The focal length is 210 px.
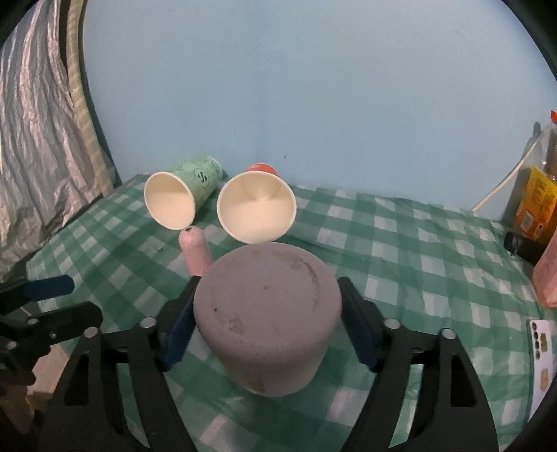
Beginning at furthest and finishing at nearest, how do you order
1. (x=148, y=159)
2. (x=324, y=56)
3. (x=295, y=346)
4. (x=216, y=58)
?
(x=148, y=159), (x=216, y=58), (x=324, y=56), (x=295, y=346)

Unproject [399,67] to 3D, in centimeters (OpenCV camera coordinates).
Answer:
(18.7, -22.9, 20.4)

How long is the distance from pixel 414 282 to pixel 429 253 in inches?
2.37

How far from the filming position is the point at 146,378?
4.5cm

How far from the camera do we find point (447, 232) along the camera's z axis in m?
0.25

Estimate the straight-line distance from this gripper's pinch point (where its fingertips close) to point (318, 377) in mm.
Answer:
86

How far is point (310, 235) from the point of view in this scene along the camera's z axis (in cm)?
26.6

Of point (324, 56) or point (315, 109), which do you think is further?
point (315, 109)

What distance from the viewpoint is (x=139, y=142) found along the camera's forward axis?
1.476 feet

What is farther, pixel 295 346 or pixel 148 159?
pixel 148 159

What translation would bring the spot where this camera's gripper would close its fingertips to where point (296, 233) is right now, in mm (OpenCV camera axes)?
(33, -28, 142)

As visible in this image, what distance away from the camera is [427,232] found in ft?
0.82

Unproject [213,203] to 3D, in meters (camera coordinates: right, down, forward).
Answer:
(-0.091, -0.036, 0.338)

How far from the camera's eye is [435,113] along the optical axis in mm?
221

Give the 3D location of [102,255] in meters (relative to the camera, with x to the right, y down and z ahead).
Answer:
(-0.253, 0.045, 0.249)

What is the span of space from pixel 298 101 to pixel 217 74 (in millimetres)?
153

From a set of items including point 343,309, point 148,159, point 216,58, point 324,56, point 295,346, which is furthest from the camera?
point 148,159

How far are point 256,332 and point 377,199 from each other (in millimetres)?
321

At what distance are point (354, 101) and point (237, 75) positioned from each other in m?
0.20

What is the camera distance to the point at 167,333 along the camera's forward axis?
0.219 feet

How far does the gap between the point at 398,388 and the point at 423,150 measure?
34.7 centimetres

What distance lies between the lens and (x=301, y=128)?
0.32m

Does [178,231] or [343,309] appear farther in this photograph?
[178,231]

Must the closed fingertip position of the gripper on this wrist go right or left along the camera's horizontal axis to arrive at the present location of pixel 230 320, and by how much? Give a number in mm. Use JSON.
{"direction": "left", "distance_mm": 17}

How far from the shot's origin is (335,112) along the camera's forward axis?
287 mm

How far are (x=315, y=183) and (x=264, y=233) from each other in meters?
0.17

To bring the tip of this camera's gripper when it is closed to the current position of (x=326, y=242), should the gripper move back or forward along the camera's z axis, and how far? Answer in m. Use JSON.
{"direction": "forward", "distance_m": 0.124}
